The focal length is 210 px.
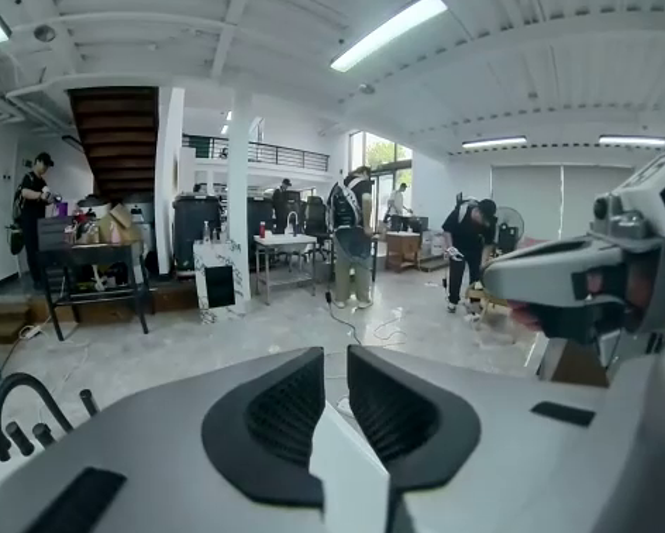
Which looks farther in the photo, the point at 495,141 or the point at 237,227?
the point at 495,141

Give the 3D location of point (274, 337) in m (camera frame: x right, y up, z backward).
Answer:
(-0.537, -0.660, -1.896)

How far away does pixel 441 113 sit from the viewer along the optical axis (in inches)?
111.21

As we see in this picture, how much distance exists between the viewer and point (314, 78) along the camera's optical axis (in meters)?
2.138

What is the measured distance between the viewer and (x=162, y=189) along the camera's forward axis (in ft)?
6.506

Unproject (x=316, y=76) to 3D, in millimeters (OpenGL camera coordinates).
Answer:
(-221, 2401, -2112)

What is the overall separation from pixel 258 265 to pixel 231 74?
243.6 centimetres

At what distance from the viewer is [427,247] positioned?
5241mm

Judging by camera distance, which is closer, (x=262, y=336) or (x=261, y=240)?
(x=262, y=336)

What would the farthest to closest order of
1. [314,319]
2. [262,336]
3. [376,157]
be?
[376,157], [314,319], [262,336]

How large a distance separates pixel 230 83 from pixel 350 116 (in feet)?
6.214

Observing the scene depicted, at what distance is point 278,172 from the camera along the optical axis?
7.711m

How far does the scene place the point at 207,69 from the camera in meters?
1.633

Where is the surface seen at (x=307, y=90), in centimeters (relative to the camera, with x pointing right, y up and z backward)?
(-36.1, 245.1, -241.6)

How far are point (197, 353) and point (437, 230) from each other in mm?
6027

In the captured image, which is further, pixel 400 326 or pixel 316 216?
pixel 316 216

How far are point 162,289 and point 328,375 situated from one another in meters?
2.034

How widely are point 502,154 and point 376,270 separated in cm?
437.0

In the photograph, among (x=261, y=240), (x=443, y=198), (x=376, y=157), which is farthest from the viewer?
(x=376, y=157)

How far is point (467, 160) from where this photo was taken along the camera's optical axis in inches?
185.12

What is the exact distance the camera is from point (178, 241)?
88.12 inches

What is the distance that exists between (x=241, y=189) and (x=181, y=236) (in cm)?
92.5

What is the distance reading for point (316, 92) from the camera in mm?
2490
